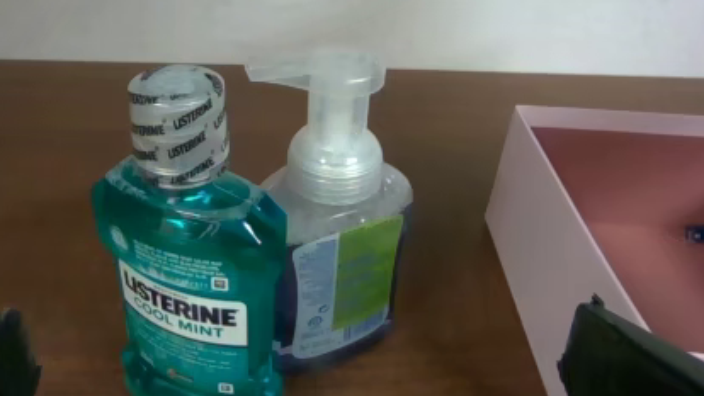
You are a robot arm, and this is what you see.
Prompt: Which edge should a side-to-side scan start from, right or left, if the pump soap bottle located at (342, 192) is meant to come after the teal mouthwash bottle located at (191, 225)?
[A] right [B] left
Response: B

Prompt: For someone opposite the camera, to bring the pump soap bottle located at (342, 192) closer to the teal mouthwash bottle located at (191, 225), should I say move it to your right or left?
[A] left [B] right
Response: B

Prompt: Compared with the spot now at the image centre, does the box located at (614, 175) slip out of the picture later or earlier when the camera turns left?
[A] earlier [B] later
Response: A

